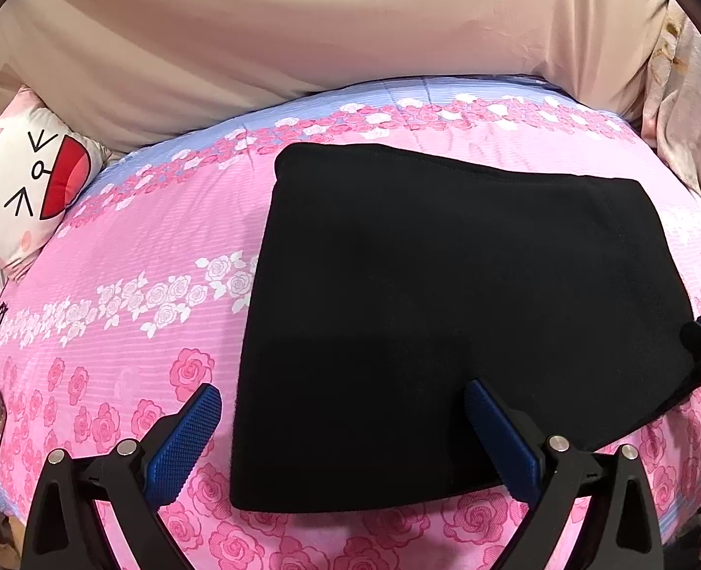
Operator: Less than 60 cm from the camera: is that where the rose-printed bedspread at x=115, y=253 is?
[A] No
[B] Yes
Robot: B
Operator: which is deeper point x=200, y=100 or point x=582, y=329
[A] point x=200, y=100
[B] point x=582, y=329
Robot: A
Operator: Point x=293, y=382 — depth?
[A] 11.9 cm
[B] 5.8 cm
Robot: A
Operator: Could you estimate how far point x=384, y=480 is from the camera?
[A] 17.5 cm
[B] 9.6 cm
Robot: B
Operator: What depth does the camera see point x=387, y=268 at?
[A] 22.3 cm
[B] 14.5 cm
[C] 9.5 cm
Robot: B
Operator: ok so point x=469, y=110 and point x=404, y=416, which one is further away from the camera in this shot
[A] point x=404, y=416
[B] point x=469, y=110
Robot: B
